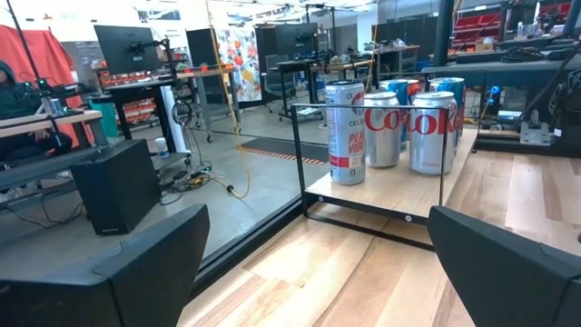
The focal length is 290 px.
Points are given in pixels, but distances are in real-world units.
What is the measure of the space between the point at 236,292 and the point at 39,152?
219.5cm

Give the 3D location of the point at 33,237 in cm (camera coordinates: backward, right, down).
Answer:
(-205.3, -183.5, 50.0)

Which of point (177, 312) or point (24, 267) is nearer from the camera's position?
point (177, 312)

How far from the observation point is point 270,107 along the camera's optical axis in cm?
507.8

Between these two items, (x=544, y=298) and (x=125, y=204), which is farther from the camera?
(x=125, y=204)

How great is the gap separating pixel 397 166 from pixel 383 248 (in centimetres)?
17.2

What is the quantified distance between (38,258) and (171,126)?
4.782ft

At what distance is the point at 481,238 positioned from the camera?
3.19 inches

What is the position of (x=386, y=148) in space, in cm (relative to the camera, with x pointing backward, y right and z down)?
(-49.4, 15.7, -3.1)

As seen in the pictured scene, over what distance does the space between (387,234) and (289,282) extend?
6.00 inches

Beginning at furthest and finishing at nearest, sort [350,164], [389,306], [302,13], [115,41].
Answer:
[302,13]
[115,41]
[350,164]
[389,306]

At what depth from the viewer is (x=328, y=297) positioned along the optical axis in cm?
30.9

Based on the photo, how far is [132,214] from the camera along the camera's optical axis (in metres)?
1.96

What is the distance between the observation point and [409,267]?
0.34m

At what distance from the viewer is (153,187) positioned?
2.27 m

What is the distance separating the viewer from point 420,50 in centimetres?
410.3

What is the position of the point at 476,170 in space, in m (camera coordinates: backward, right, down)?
(-0.564, 0.354, 0.007)

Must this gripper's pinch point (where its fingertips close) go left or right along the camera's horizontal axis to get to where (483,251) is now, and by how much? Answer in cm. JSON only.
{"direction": "right", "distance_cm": 4.2}

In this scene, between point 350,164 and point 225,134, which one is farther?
point 225,134

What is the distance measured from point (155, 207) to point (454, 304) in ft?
7.45

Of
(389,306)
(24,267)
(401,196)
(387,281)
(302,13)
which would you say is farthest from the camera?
(302,13)

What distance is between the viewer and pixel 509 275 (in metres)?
0.07

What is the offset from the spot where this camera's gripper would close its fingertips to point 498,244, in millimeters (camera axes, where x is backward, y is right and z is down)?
(34, 43, 1)

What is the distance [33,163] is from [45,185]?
923mm

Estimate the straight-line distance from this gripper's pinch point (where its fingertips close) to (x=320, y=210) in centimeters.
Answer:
37.7

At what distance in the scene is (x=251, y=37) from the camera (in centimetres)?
464.3

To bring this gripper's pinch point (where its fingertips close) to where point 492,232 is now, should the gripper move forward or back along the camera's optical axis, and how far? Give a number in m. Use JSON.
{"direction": "back", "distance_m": 0.028}
